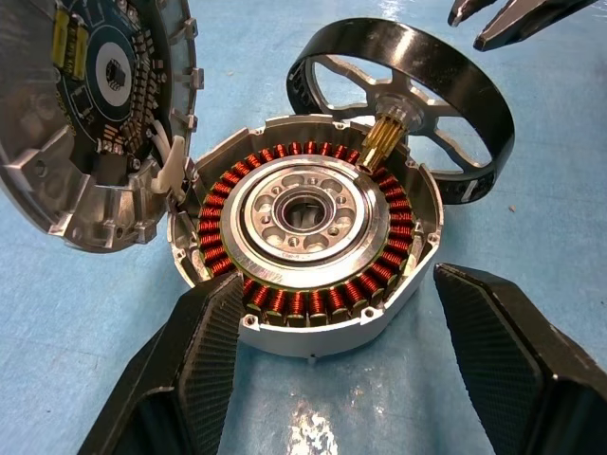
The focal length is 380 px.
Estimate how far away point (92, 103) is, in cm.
8.6
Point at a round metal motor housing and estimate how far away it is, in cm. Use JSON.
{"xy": [306, 341], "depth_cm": 10.3}
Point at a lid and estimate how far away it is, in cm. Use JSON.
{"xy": [413, 56], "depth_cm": 10.7}
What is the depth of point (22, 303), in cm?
13.9
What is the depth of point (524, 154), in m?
0.178
